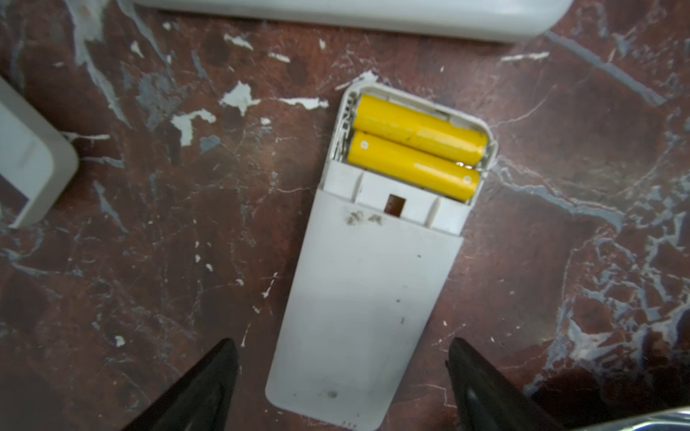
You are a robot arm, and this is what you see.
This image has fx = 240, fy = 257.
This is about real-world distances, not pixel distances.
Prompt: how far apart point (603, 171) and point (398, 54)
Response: ~86 millimetres

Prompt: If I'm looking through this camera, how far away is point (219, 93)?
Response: ~88 millimetres

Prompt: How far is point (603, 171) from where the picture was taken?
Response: ~89 millimetres

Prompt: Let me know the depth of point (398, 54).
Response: ~82 millimetres

